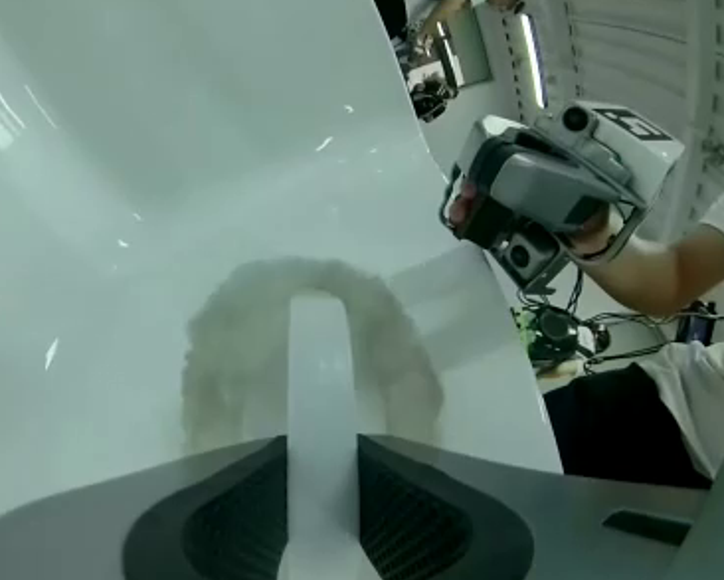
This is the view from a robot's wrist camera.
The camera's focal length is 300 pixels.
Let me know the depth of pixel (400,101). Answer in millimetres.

385 millimetres

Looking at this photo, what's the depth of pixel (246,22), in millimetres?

267 millimetres

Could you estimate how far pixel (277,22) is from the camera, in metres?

0.279 metres

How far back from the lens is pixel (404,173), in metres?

0.382 metres

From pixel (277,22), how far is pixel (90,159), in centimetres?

30.0 centimetres

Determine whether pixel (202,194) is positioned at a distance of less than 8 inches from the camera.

nope

